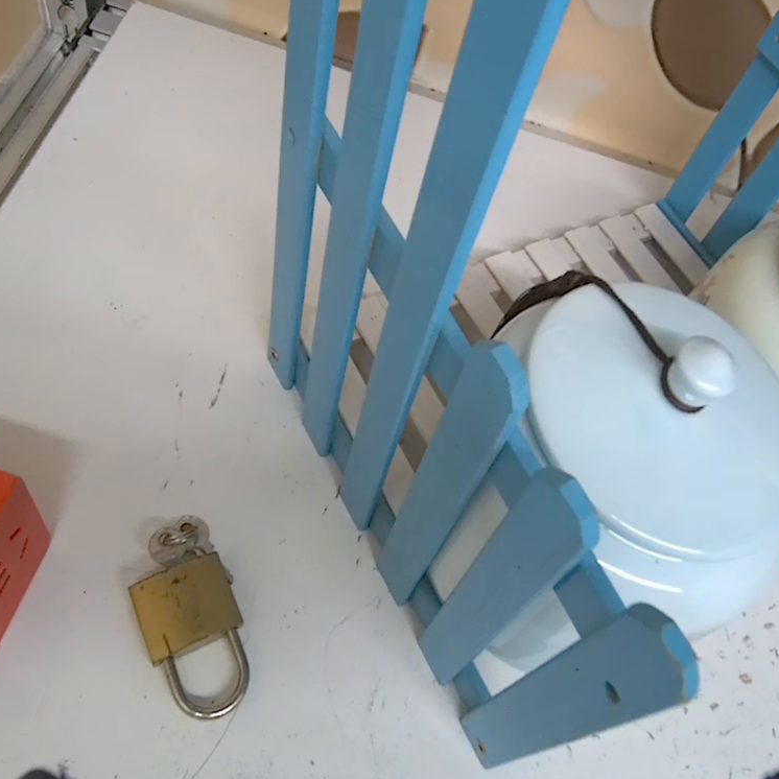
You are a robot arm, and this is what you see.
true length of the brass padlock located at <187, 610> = 7.6 cm
